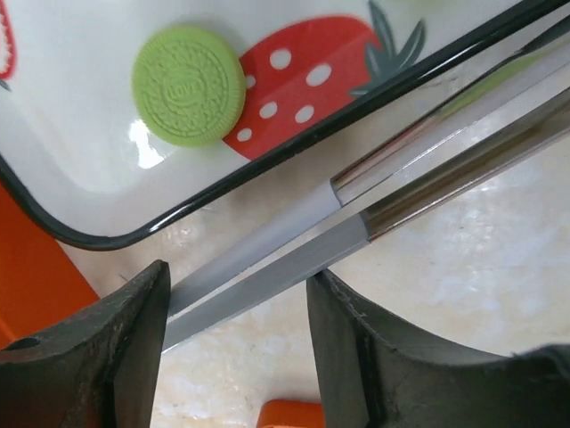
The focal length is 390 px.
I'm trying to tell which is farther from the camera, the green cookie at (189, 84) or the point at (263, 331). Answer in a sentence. Of the green cookie at (189, 84) and the point at (263, 331), the one with the larger depth is the point at (263, 331).
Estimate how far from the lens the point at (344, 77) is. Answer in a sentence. In camera coordinates, the point at (344, 77) has a depth of 13.8 cm.
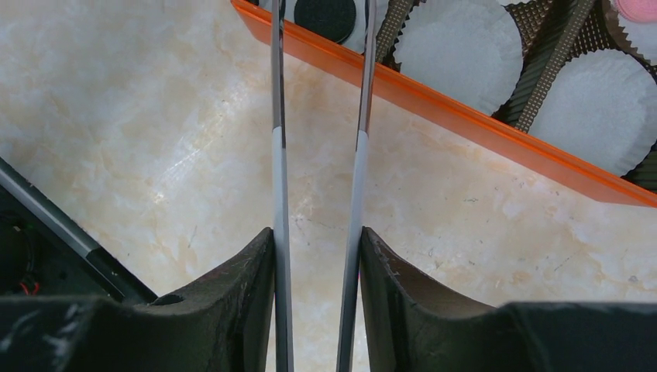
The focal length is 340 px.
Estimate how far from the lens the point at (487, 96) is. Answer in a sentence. In camera coordinates, the point at (487, 96) has a depth of 25.5 cm.
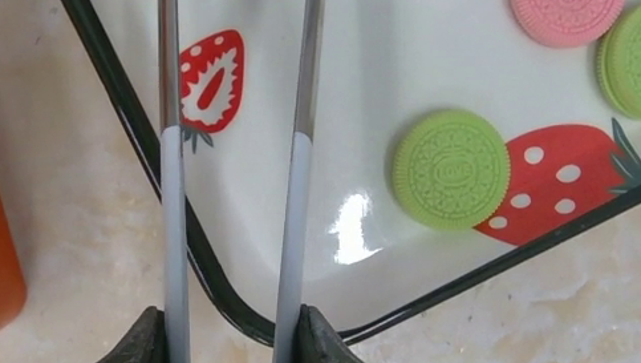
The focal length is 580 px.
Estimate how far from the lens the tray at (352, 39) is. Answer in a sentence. In camera coordinates, the tray at (352, 39) has a depth of 22.1 cm.
